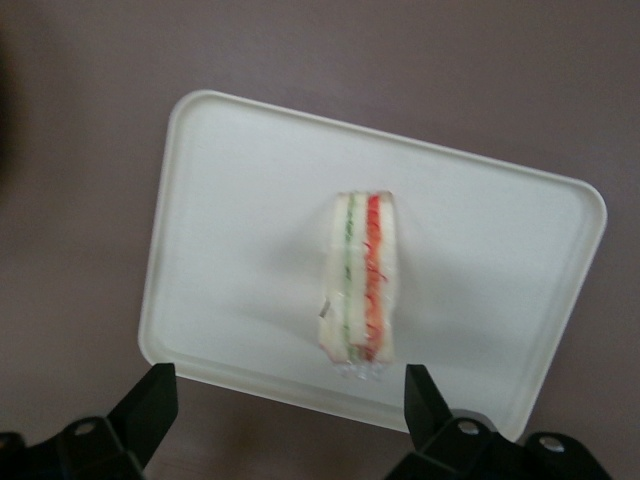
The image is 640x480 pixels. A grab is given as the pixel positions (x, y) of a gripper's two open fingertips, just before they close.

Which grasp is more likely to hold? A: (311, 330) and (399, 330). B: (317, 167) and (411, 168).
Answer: A

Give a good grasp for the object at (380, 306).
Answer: [[315, 291], [405, 294]]

